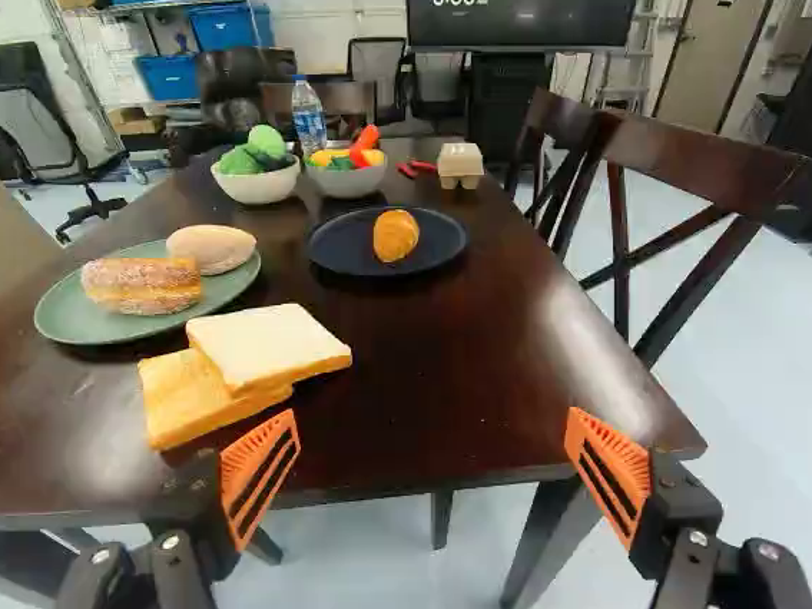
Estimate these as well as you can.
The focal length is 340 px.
Q: In this image, is the croissant narrower than 30 millimeters?
A: No.
Q: What's the small carton's width? Give it in millimetres.
A: About 97 millimeters.
Q: Next: the small carton or the green plate @ x=90, y=333, which is closer to the camera?
A: The green plate.
Q: Guess how far the dark plate @ x=334, y=262 is from the lens. Give it in millimetres.
A: About 491 millimeters.
